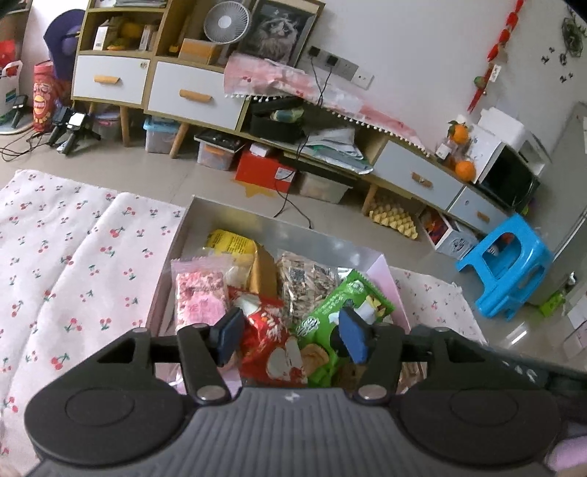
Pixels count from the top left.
In this photo, the way the pink box at (381, 272) must go, left or right, to reach the pink pack at (200, 297) is left.
The side of the image the pink box at (381, 272) must move toward to reach the red box at (264, 171) is the left.
If the white cherry-print cloth at (73, 257) were picked up and set down at the red box at (264, 171), it would have traveled across the image to the right.
In this photo, the way the pink box at (381, 272) must go, left or right, to reach the red snack pack at (271, 344) is left.
